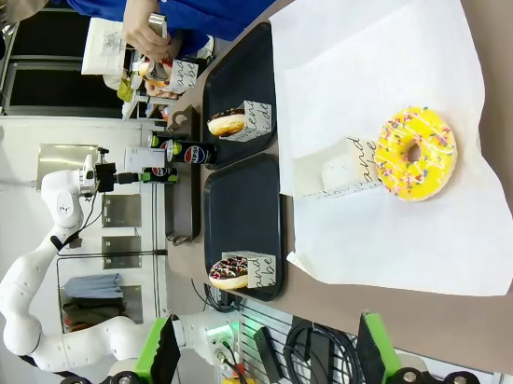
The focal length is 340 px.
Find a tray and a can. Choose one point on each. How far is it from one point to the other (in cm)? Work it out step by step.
Tray: pixel (242, 76), depth ≈ 67.1 cm
Can: pixel (178, 150), depth ≈ 72.5 cm
Offset in the image plane ≈ 20.8 cm
Depth offset = 72.5 - 67.1 = 5.4 cm
Straight-line distance = √(offset in the image plane² + depth offset²) = √(20.8² + 5.4²) = 21.5 cm
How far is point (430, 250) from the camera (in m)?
0.313
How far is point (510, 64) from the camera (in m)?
0.227
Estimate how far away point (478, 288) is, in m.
0.255
